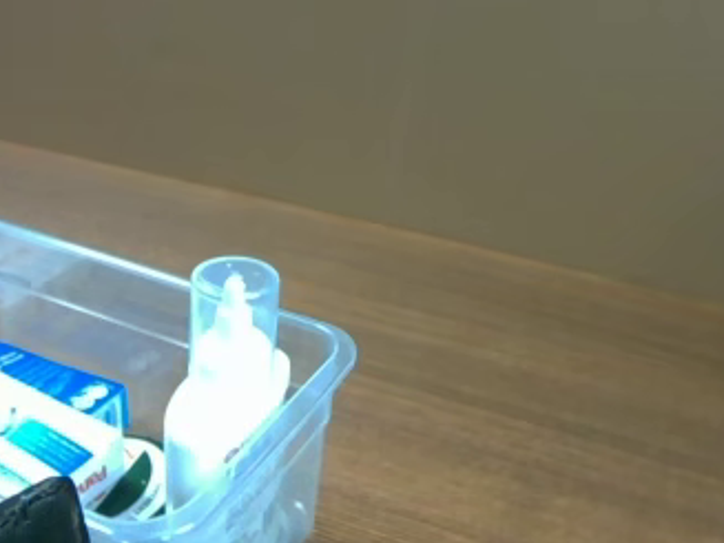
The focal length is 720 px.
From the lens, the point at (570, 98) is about 22.1 in away.
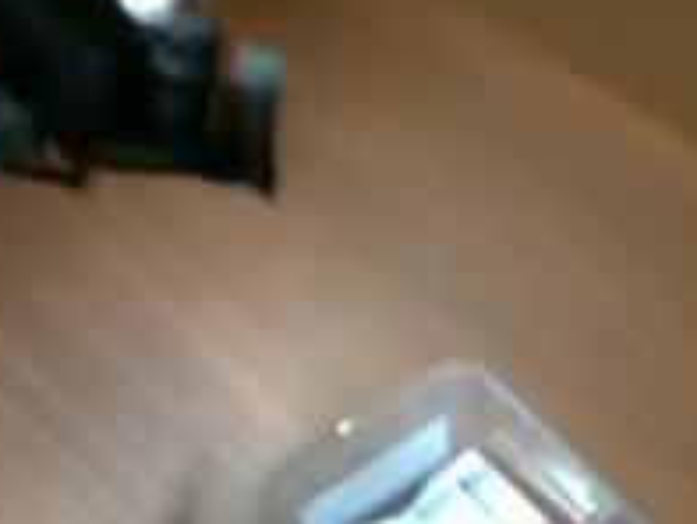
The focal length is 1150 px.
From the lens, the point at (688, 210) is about 31.2 in away.
